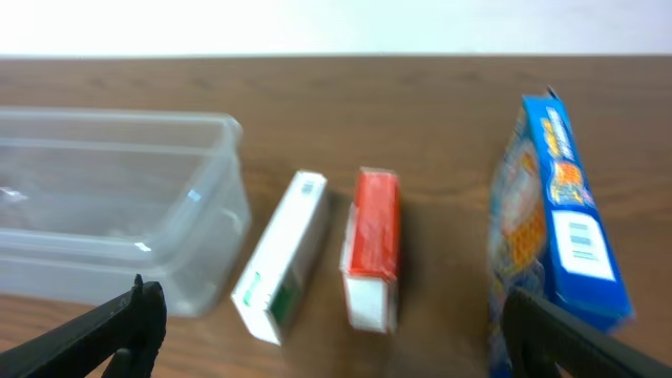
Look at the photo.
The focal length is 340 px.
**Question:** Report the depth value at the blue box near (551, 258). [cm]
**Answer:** 14.6 centimetres

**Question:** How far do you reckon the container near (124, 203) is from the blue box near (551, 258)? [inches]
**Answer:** 14.6 inches

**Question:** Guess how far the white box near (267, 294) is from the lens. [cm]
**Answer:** 20.5 centimetres

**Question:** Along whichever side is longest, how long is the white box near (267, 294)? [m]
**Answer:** 0.125 metres

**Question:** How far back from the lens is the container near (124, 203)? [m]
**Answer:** 0.349 metres

